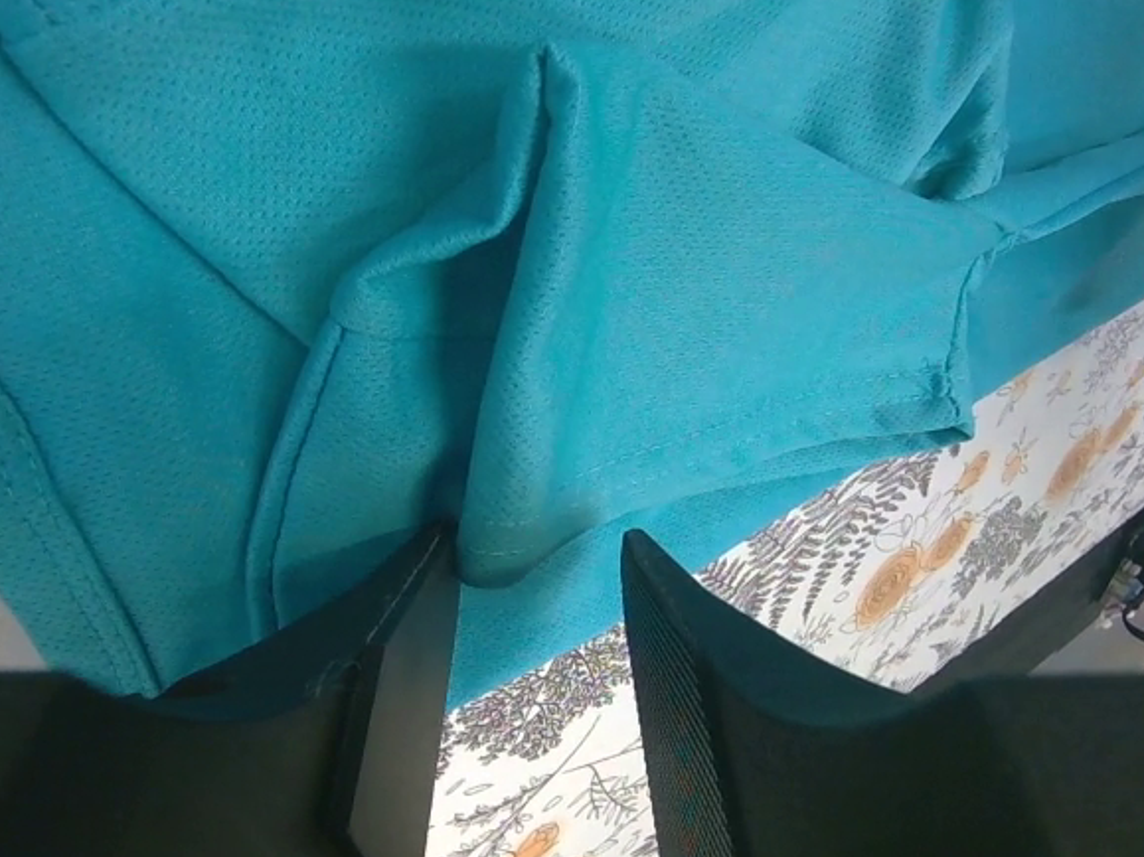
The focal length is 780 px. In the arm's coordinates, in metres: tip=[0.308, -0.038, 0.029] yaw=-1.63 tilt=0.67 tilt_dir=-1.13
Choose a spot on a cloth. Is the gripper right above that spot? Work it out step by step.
Cloth: pixel (317, 261)
Going straight down, the gripper lands at: (534, 540)
Gap right in the image ≈ -0.030 m
Gap up in the image ≈ 0.058 m
Image right, in the arm's axes = (cos(yaw), sin(yaw)) = (cos(-1.63), sin(-1.63)) = (-0.059, -0.998)
Image up, in the arm's axes = (-sin(yaw), cos(yaw)) = (0.998, -0.059)
Move = gap right × image right + gap up × image up = -0.030 × (-0.059, -0.998) + 0.058 × (0.998, -0.059) = (0.060, 0.027) m
Goal = tip + move = (0.308, -0.038) + (0.060, 0.027) = (0.368, -0.011) m
Length of the move = √(0.060² + 0.027²) = 0.066 m
Lined up (within 0.02 m)? 0.066 ≥ 0.02, so no
